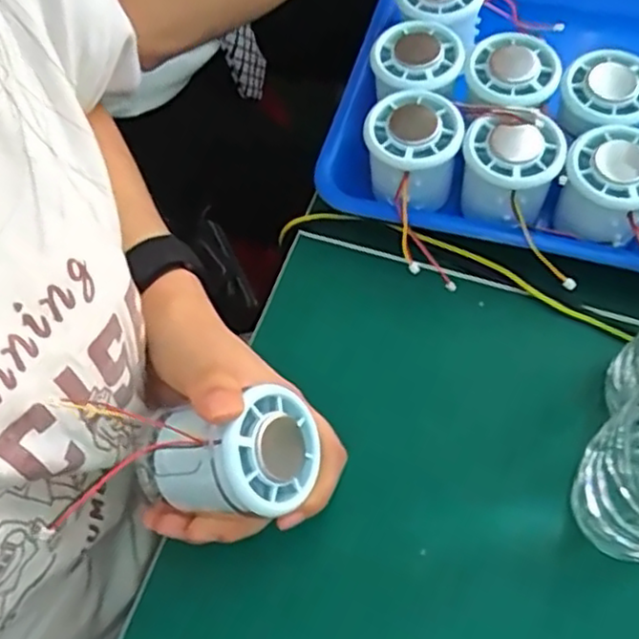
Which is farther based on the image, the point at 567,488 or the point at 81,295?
the point at 567,488

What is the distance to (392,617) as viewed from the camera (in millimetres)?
407

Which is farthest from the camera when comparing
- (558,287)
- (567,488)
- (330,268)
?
(330,268)

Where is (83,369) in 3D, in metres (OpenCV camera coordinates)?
(-0.096, 0.021, 0.286)

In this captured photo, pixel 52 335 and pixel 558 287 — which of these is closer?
pixel 52 335

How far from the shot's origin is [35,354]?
265 mm

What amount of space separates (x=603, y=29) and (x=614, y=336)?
25.0 centimetres

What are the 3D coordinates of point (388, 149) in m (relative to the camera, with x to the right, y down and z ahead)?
(0.039, -0.095, 0.386)

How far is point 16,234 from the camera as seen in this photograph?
0.834ft

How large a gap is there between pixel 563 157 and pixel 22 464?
0.30 meters

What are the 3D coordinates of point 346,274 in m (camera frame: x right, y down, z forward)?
(0.017, -0.028, 0.429)

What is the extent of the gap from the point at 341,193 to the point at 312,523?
0.21m

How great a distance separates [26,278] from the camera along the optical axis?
0.854ft

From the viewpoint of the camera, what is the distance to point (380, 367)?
0.41m

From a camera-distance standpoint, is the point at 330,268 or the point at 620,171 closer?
the point at 620,171

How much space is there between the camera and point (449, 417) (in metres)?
0.39

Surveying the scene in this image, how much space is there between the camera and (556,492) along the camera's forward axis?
35.3 cm

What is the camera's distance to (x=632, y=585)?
324 millimetres

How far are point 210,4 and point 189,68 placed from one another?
0.23 metres

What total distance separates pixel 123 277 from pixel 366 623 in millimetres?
260

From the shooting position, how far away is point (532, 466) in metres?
0.36

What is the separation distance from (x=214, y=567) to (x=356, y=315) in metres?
0.20

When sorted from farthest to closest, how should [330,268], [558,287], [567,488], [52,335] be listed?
[330,268]
[558,287]
[567,488]
[52,335]
